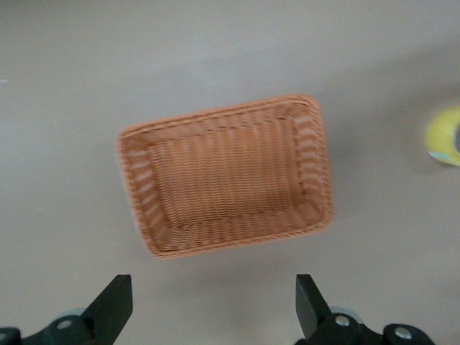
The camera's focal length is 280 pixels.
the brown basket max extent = 34 centimeters
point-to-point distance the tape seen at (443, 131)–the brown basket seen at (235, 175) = 38 centimeters
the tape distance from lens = 49 centimeters
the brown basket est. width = 24 centimeters
